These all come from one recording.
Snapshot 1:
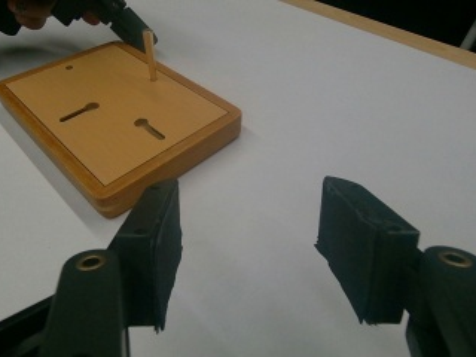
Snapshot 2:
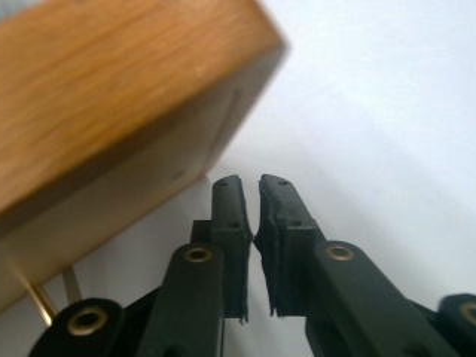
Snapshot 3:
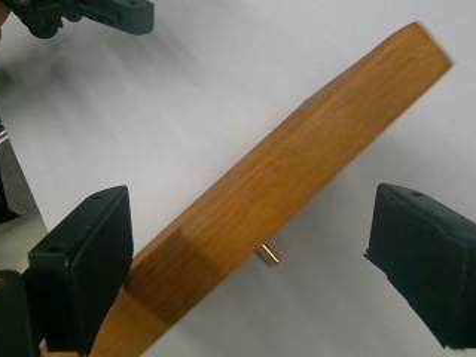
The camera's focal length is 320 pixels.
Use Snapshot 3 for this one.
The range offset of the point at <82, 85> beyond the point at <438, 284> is 20.6 cm.
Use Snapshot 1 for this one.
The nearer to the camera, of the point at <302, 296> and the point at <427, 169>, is the point at <302, 296>.
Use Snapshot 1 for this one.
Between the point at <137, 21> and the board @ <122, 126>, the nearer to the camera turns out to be the board @ <122, 126>.
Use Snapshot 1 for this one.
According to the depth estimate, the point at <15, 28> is 29.8 cm from the camera.
